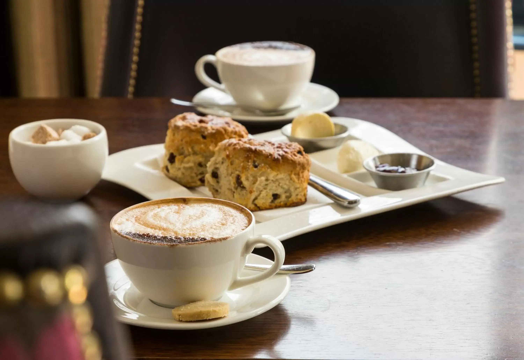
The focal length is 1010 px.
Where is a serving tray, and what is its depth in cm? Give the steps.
Position in the image: (322, 164)
Edge pixels: (102, 177), (501, 180)
Size in pixels = sqrt((501 - 102)^2 + (180 - 177)^2) = 399 px
Physical size: about 35.4 cm
Depth = focal length * physical size / size in pixels = 1010 * 35.4 / 399 = 89.6 cm
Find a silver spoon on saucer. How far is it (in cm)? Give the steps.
Position in the image: (235, 107)
Edge pixels: (170, 100), (299, 107)
Size in pixels = sqrt((299 - 170)^2 + (107 - 100)^2) = 129 px
Physical size: about 15.2 cm
Depth = focal length * physical size / size in pixels = 1010 * 15.2 / 129 = 119.0 cm
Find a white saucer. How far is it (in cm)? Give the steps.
Position in the image: (163, 316)
Edge pixels: (112, 304), (287, 293)
Size in pixels = sqrt((287 - 112)^2 + (304 - 293)^2) = 175 px
Physical size: about 11.7 cm
Depth = focal length * physical size / size in pixels = 1010 * 11.7 / 175 = 67.5 cm
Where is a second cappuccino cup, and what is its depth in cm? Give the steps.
Position in the image: (188, 248)
Edge pixels: (113, 244), (284, 252)
Size in pixels = sqrt((284 - 113)^2 + (252 - 244)^2) = 171 px
Physical size: about 11.3 cm
Depth = focal length * physical size / size in pixels = 1010 * 11.3 / 171 = 66.7 cm
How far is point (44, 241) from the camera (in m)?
0.399
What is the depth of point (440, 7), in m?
1.438
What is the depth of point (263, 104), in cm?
118.4
